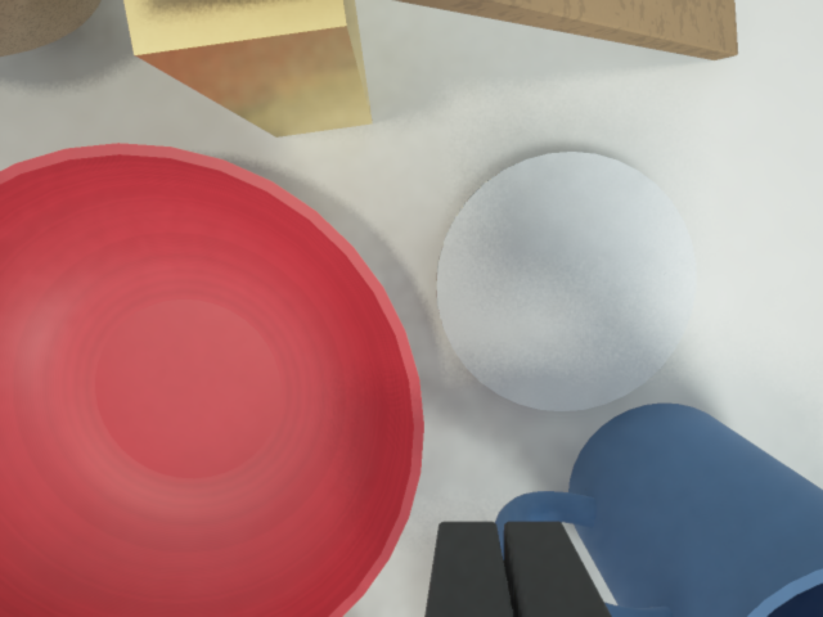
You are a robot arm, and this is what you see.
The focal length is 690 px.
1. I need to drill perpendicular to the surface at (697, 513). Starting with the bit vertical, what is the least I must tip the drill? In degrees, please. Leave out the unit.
90
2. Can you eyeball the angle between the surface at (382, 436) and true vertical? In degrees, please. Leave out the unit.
34
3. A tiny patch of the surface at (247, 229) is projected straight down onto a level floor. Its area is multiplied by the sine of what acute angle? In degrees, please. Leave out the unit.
43
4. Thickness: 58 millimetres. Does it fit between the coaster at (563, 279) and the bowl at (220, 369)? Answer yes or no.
no
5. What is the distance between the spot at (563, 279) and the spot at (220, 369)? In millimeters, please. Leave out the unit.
123
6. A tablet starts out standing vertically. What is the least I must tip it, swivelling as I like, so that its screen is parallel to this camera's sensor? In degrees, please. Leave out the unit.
81
